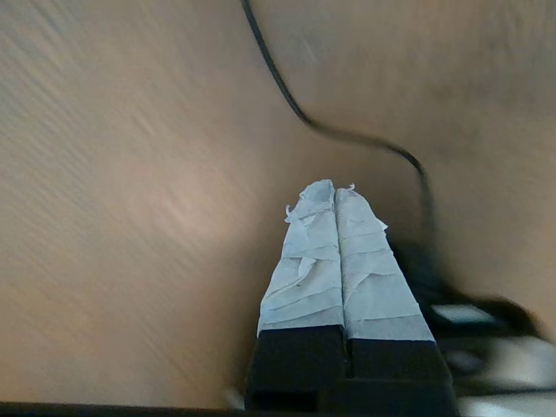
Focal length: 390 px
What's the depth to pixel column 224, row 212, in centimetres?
61.3
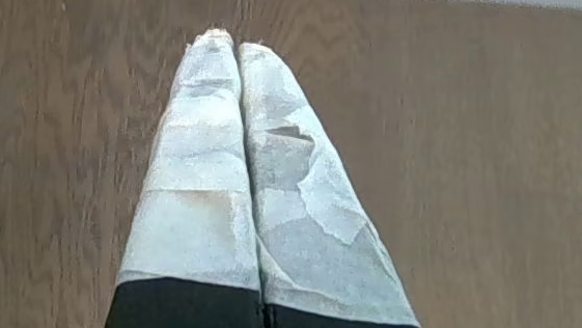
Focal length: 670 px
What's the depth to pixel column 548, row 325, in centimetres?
71.6
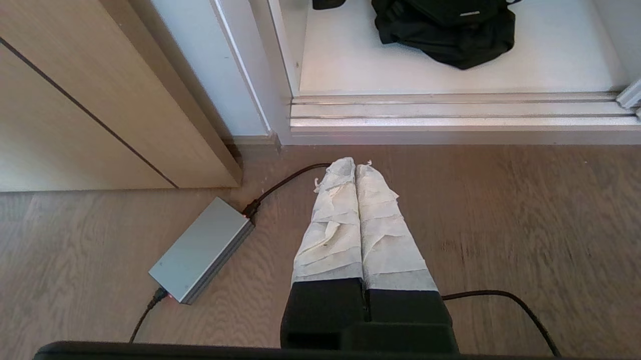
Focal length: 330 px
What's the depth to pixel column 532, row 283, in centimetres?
64.0
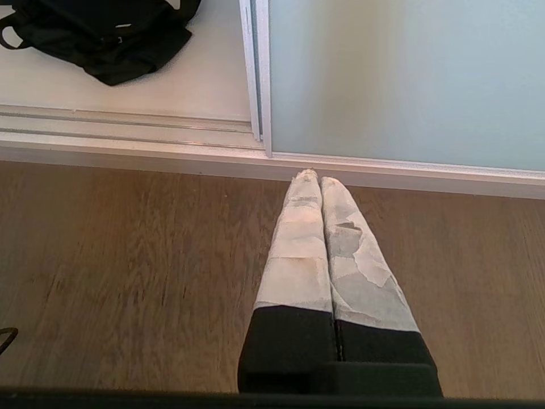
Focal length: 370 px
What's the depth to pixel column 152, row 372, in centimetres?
62.9
